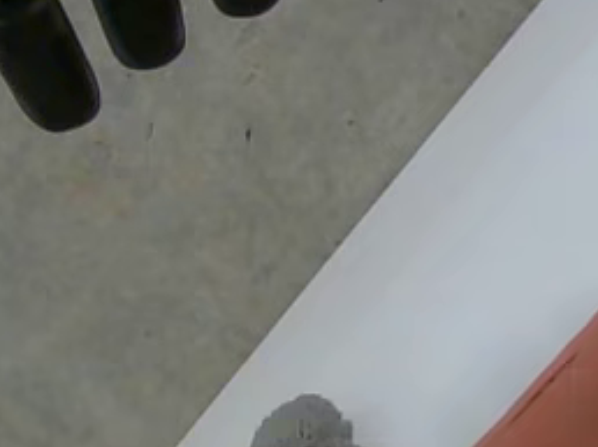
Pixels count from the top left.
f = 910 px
Question: Give me the range from the camera to point (237,401).
A: 22.1 centimetres
B: 60.9 centimetres
C: 36.7 centimetres
D: 13.3 centimetres
Answer: B

Question: So how far away from us is point (77,281) in this picture?
A: 65.3 centimetres
B: 94.2 centimetres
Answer: A

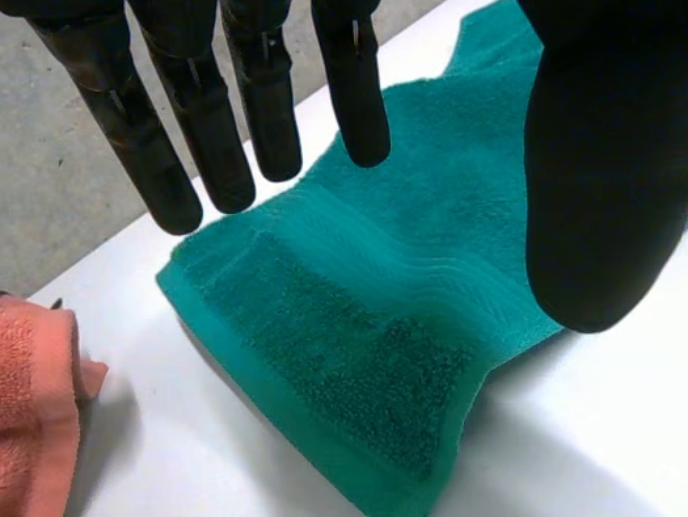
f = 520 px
Question: Give me the range from the camera to point (480,3).
A: 32.1 centimetres
B: 64.7 centimetres
Answer: B

Question: So how far away from us is point (122,197) in this picture?
A: 113.4 centimetres
B: 62.4 centimetres
C: 18.9 centimetres
D: 34.3 centimetres
Answer: B

